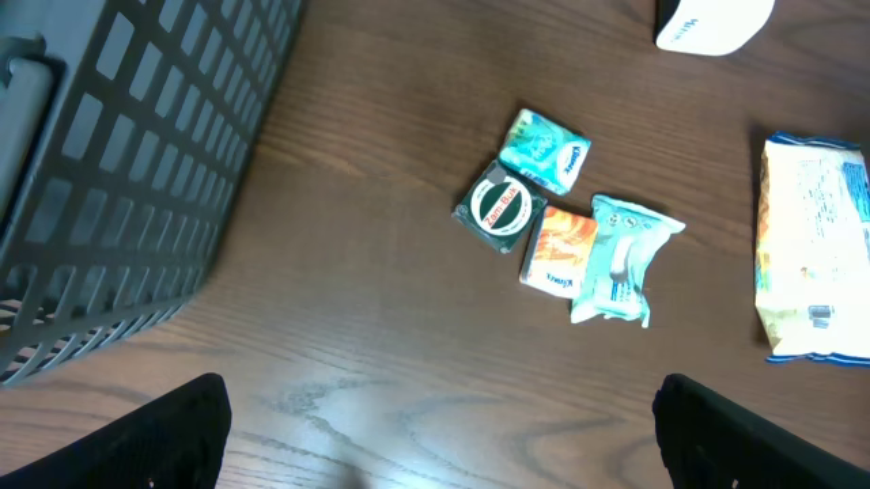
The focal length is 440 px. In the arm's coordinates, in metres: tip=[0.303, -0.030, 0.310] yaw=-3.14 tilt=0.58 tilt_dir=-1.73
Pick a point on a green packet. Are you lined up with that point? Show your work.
Green packet: pixel (499, 208)
Going straight down, the gripper lands at: (401, 318)
Offset right in the image ≈ 0.086 m
Offset up in the image ≈ 0.101 m
Image right, in the arm's axes = (cos(yaw), sin(yaw)) = (cos(-3.14), sin(-3.14)) = (-1.000, -0.002)
Image up, in the arm's axes = (-sin(yaw), cos(yaw)) = (0.002, -1.000)
Move = offset right × image right + offset up × image up = 0.086 × (-1.000, -0.002) + 0.101 × (0.002, -1.000) = (-0.086, -0.101) m
Goal = tip + move = (0.303, -0.030) + (-0.086, -0.101) = (0.217, -0.131) m
Length of the move = √((-0.086)² + (-0.101)²) = 0.133 m
Lined up (within 0.02 m)? 0.133 ≥ 0.02, so no
